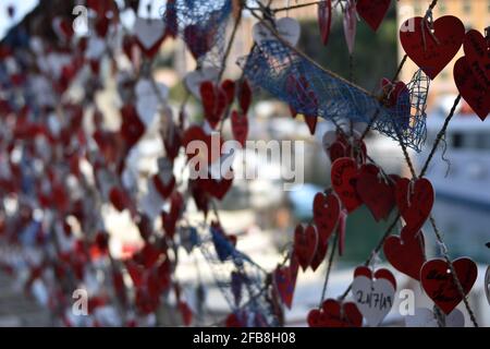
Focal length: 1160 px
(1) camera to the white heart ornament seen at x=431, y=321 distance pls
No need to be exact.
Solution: 1.6 m
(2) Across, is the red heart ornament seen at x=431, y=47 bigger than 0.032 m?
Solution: yep
